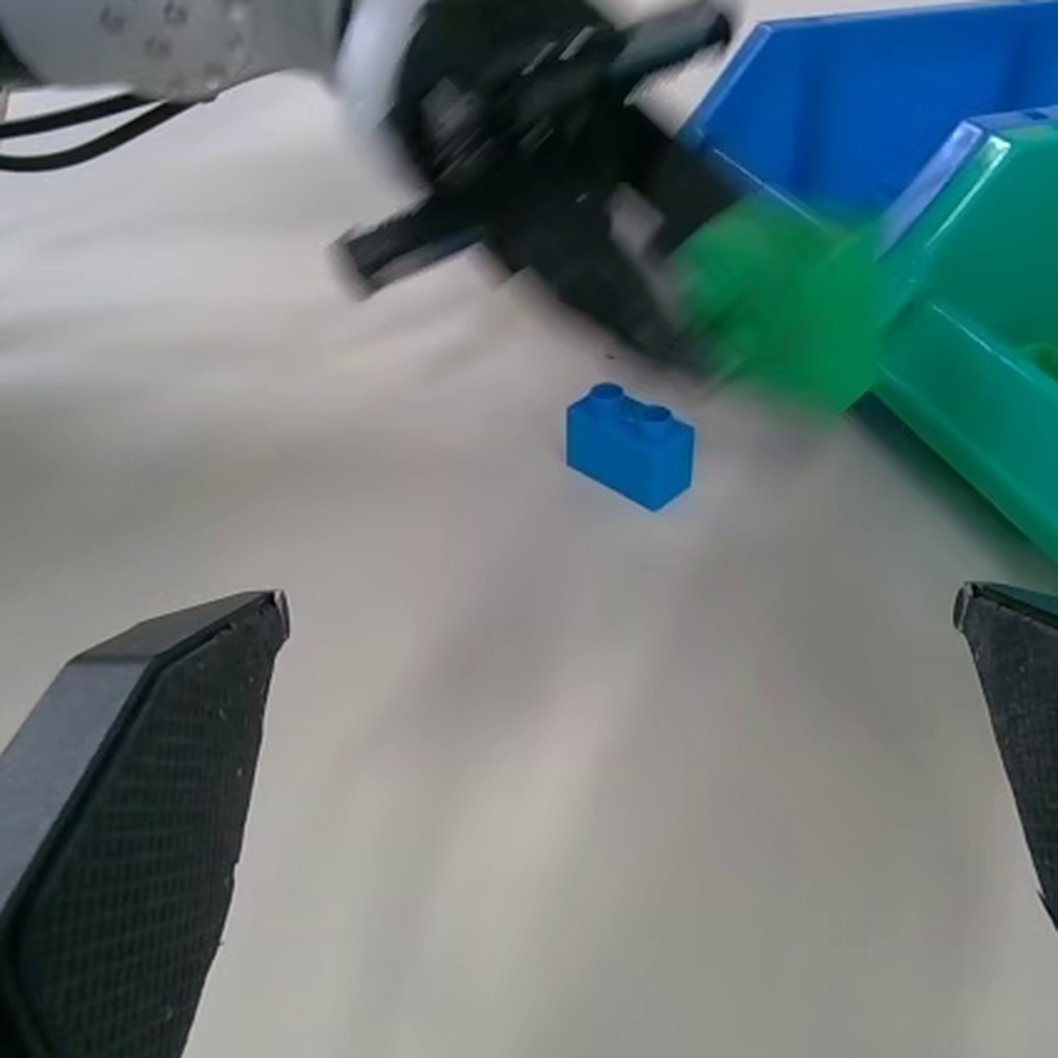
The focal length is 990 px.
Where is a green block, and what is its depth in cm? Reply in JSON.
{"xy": [779, 293], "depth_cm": 19.6}
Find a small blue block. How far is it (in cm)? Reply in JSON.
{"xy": [630, 447], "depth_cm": 24.1}
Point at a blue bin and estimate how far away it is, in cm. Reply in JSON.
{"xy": [847, 116], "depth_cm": 34.0}
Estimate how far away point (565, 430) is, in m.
0.272
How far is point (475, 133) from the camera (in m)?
0.216
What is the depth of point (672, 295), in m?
0.207
